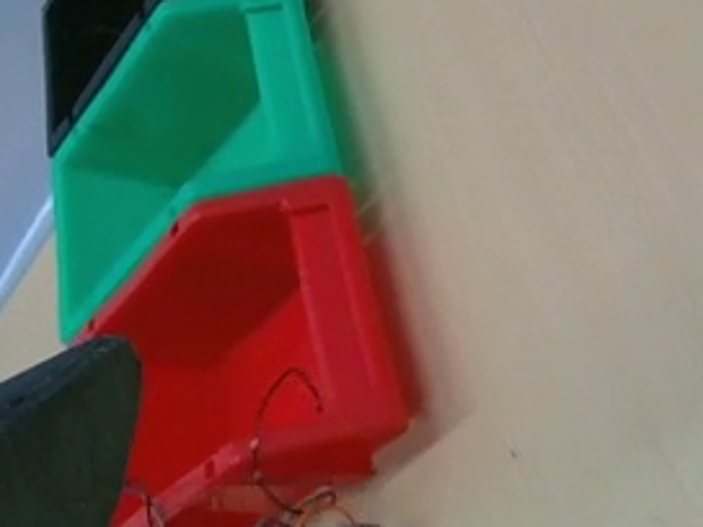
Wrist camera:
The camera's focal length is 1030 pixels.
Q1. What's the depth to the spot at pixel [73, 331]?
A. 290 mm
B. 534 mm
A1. B. 534 mm

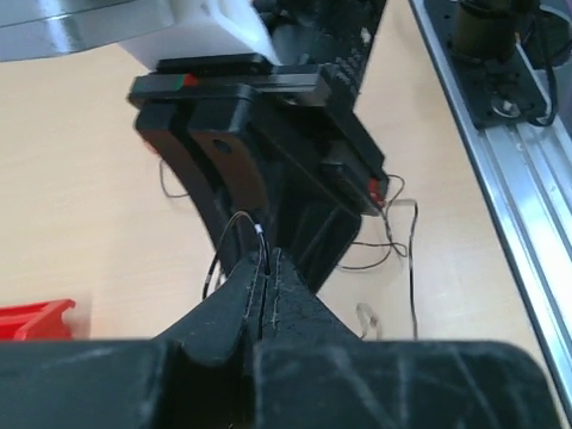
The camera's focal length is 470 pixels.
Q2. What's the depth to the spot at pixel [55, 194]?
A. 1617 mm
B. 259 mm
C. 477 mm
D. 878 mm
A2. C. 477 mm

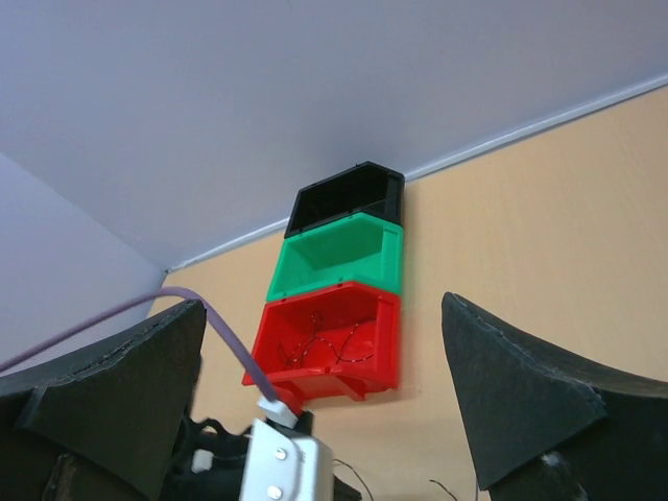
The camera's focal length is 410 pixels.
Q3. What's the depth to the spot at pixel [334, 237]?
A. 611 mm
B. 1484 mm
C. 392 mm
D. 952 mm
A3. A. 611 mm

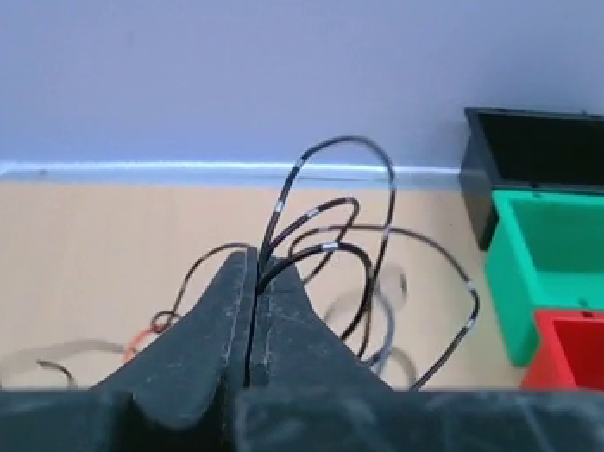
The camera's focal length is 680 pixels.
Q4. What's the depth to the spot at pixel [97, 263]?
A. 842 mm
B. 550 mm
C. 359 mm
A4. B. 550 mm

